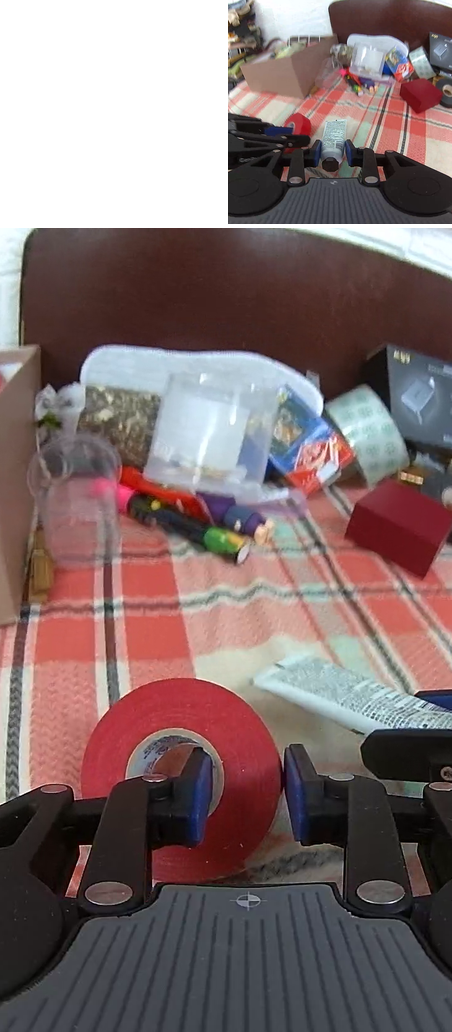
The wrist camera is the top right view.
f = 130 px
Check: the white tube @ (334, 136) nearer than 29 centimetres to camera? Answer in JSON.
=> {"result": true}
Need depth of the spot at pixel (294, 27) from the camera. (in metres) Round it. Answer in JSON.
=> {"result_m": 0.48}
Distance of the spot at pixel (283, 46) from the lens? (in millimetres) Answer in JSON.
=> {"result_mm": 447}
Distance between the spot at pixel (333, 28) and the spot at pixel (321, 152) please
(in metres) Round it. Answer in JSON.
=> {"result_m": 0.45}
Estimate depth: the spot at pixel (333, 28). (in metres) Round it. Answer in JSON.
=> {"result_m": 0.41}
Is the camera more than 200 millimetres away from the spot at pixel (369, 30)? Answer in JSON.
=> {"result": true}
